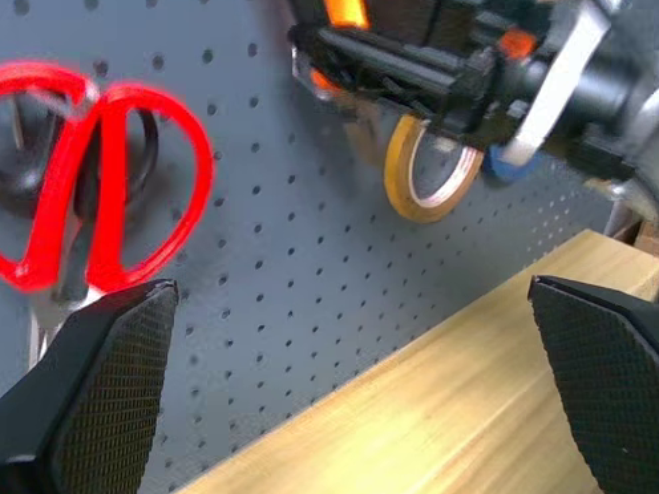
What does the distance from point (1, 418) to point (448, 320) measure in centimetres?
49.0

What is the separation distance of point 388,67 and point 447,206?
219 millimetres

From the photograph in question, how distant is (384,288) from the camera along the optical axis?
0.43m

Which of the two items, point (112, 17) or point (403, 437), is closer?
point (112, 17)

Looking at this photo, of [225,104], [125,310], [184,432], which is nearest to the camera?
[125,310]

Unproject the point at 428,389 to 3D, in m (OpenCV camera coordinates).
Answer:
(0.084, 0.122, 0.451)

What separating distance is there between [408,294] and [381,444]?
12.6 centimetres

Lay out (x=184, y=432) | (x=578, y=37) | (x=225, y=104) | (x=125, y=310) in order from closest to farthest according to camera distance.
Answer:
(x=125, y=310) → (x=578, y=37) → (x=225, y=104) → (x=184, y=432)

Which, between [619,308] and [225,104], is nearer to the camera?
[619,308]

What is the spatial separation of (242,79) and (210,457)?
26.5 cm

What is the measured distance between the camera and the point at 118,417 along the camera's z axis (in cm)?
7.4

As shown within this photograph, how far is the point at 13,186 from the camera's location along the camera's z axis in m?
0.19

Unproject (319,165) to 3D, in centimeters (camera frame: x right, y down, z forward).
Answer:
(-0.6, -5.0, 32.2)

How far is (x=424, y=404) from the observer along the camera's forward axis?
0.44 meters

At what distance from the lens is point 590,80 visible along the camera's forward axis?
0.20 meters

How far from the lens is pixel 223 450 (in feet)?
1.26

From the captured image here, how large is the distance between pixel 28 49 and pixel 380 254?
0.27 m

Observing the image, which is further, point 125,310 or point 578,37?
point 578,37

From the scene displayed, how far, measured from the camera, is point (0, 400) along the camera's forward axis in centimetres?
6.4

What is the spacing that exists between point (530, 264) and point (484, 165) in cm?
21.2

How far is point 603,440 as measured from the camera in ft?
0.27

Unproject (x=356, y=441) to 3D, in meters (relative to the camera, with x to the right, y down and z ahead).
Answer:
(0.021, 0.151, 0.408)

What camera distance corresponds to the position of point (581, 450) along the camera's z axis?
9.1 centimetres
